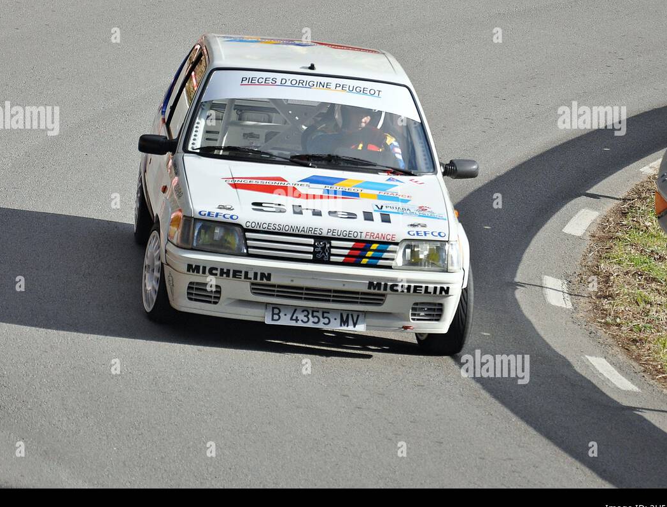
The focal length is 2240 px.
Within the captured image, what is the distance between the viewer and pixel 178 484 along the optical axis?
1143cm

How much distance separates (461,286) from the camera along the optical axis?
15468 mm

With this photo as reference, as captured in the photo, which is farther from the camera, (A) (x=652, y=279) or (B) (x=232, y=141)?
(A) (x=652, y=279)

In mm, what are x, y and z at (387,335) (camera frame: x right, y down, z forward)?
(405, 614, 16669)

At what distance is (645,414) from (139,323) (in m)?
3.68

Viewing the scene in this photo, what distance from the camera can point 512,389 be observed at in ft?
49.2

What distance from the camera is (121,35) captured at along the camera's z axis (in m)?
31.3

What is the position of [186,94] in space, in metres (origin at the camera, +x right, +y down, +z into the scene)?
(-1.24, -1.34, 18.79)

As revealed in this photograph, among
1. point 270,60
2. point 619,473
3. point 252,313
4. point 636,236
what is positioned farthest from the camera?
point 636,236

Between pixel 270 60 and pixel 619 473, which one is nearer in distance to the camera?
pixel 619 473

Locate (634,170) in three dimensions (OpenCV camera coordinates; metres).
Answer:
(3.47, -0.96, 25.74)

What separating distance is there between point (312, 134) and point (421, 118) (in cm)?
111

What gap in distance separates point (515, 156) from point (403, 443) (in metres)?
13.8

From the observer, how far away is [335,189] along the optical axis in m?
15.7

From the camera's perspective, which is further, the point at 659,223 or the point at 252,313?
the point at 659,223

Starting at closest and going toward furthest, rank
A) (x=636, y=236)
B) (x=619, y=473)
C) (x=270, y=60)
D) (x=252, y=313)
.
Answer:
(x=619, y=473), (x=252, y=313), (x=270, y=60), (x=636, y=236)

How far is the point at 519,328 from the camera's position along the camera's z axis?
17384mm

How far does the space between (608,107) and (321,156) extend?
13.9m

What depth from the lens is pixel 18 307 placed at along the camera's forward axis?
16011 mm

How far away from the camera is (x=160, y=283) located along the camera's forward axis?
15.5 metres

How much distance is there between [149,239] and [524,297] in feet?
12.2

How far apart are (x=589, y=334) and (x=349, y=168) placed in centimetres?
258
